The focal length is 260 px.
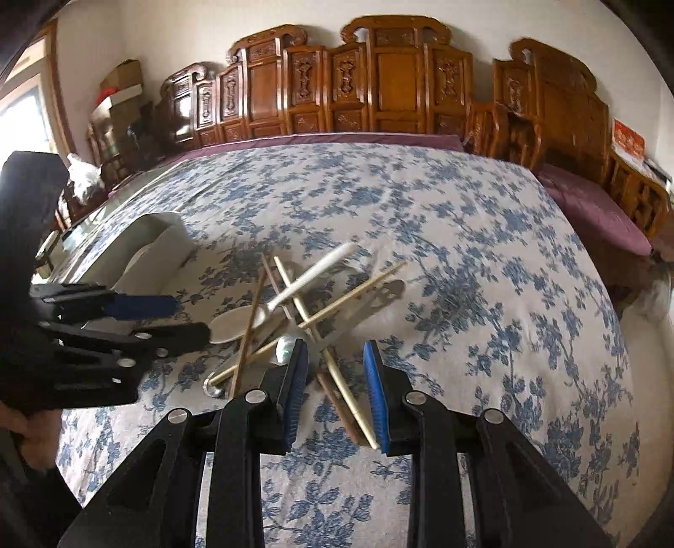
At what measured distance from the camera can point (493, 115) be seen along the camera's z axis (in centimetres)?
47.8

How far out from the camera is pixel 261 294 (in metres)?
0.246

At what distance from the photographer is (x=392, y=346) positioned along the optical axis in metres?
0.196

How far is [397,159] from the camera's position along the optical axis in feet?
1.549

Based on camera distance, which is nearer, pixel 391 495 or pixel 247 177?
pixel 391 495

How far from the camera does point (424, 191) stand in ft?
1.210

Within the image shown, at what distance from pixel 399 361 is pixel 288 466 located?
0.111 m

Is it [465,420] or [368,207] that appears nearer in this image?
[465,420]

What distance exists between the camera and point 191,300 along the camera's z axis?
0.824 feet

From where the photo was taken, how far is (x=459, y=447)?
62 mm

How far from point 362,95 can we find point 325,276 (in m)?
1.153

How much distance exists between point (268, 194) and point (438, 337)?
344mm

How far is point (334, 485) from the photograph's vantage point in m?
0.127

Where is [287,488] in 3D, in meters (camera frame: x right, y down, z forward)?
(-0.031, 0.131, 0.127)

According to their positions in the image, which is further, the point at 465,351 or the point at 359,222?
the point at 359,222

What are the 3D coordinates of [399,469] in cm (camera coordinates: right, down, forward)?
(4.0, 11.7, 13.0)

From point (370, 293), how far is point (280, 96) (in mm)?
1369
